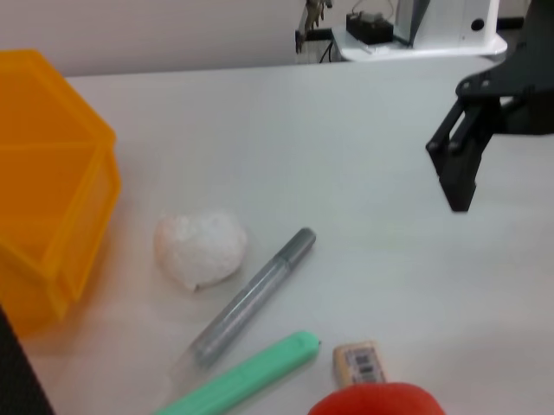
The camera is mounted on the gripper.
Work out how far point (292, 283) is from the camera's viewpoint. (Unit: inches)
Approximately 12.7 in
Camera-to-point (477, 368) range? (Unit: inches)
Approximately 10.7 in
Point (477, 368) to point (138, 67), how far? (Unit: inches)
Approximately 19.1 in
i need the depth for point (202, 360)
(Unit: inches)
Approximately 10.8 in
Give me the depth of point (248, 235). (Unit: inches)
Approximately 14.2 in
